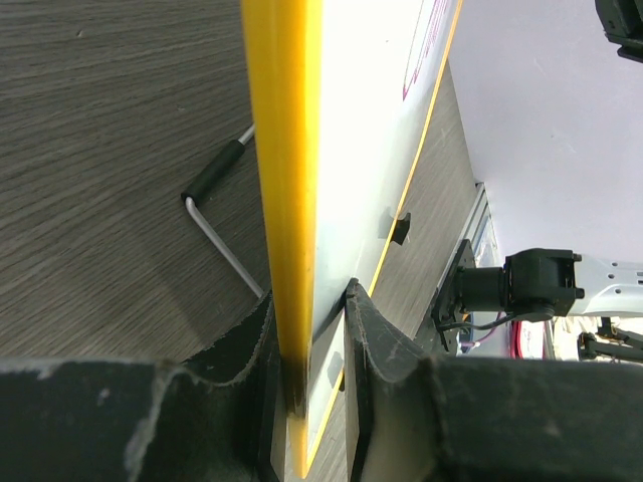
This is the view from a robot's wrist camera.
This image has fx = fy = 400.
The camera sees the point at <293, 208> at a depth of 6.5 cm.
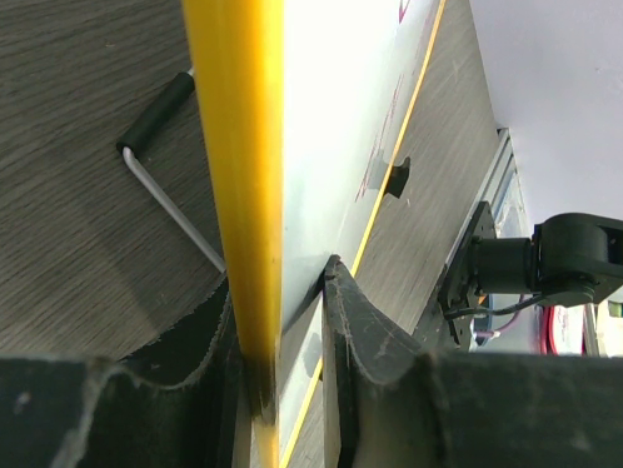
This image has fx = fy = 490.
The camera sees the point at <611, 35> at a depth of 60.4 cm.
